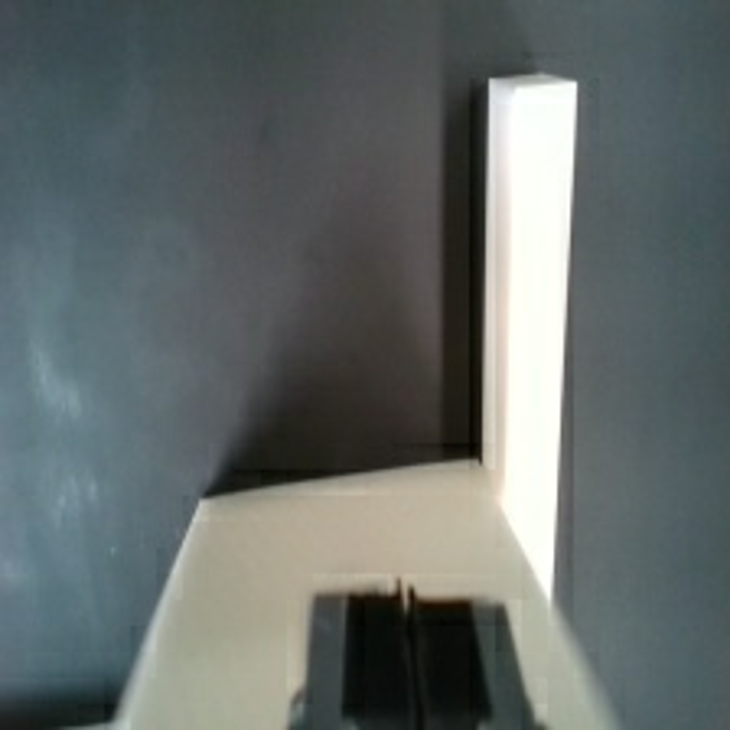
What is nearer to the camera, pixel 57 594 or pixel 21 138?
pixel 21 138

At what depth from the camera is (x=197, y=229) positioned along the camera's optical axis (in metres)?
0.196

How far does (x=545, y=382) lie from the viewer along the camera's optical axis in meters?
0.187

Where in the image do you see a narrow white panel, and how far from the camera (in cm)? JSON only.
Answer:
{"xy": [529, 294], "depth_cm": 18.0}

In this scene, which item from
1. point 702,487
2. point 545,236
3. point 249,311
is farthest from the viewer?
point 702,487

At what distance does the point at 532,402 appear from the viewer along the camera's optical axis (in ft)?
0.616

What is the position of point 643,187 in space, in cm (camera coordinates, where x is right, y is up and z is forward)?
(11.0, 3.9, 20.8)

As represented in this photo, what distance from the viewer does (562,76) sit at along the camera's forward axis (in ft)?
0.648

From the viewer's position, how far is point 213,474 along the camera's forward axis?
21.6 centimetres

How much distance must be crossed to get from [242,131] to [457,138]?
3.20 inches

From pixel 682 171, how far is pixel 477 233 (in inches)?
3.33

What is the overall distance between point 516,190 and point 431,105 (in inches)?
1.60

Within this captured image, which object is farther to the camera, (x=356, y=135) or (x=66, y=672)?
(x=66, y=672)

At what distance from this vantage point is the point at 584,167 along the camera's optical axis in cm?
20.5

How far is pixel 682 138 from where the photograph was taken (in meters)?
0.206

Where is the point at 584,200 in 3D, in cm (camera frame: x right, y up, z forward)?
(8.6, 3.6, 20.7)

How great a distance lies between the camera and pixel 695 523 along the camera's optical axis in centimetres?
24.1

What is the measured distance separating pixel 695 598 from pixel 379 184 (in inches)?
7.53
